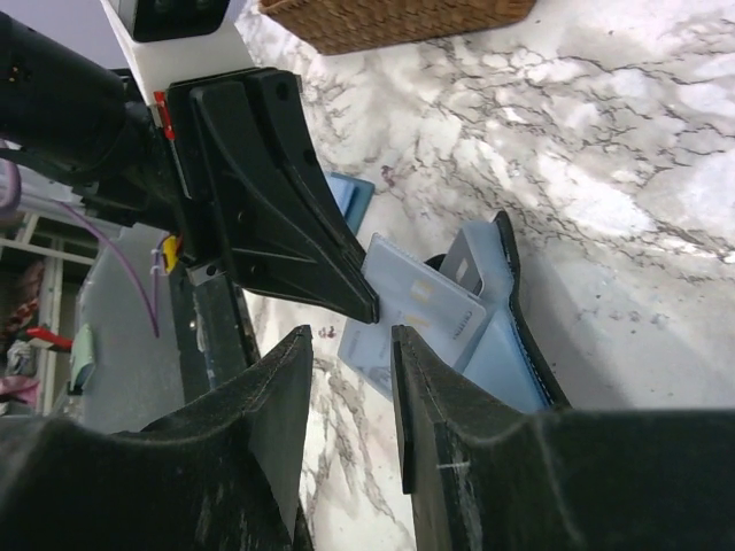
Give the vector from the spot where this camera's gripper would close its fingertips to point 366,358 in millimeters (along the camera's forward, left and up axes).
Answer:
(88, -4, -23)

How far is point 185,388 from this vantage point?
1.734 feet

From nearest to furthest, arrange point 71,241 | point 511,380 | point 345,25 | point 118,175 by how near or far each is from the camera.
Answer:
1. point 511,380
2. point 118,175
3. point 345,25
4. point 71,241

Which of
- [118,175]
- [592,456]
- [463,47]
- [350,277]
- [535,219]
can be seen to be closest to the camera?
[592,456]

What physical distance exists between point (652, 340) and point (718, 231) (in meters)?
0.054

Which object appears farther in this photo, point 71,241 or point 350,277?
point 71,241

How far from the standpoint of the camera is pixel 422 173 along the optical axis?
32.8cm

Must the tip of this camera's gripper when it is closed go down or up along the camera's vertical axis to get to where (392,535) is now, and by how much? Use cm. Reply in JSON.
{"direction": "down", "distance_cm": 14.0}

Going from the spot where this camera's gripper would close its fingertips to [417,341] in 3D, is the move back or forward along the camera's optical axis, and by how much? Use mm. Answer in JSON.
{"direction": "back", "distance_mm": 21}

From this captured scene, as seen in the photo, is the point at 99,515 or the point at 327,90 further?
the point at 327,90

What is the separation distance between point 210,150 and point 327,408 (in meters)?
0.217

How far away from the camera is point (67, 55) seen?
0.718 feet

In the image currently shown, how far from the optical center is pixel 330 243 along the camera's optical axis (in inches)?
8.10

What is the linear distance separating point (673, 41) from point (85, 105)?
0.295 m

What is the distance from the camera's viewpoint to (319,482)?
333mm

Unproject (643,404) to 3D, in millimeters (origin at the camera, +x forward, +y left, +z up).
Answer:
(196, -120, -55)

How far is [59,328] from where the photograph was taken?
2.371 meters

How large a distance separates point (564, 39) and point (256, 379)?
10.79 inches

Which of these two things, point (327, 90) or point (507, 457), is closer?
point (507, 457)

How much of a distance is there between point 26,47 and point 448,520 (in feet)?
0.851

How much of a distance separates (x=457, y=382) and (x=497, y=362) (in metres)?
0.079

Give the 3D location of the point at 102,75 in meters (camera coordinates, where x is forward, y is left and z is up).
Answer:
(0.232, 0.140, 0.106)

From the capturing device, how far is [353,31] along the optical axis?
1.260 ft

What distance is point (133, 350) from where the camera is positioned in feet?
2.280

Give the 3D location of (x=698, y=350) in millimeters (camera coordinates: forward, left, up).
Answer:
(186, -137, -30)

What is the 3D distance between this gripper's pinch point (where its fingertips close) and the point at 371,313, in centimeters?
5.7

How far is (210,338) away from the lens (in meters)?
0.510
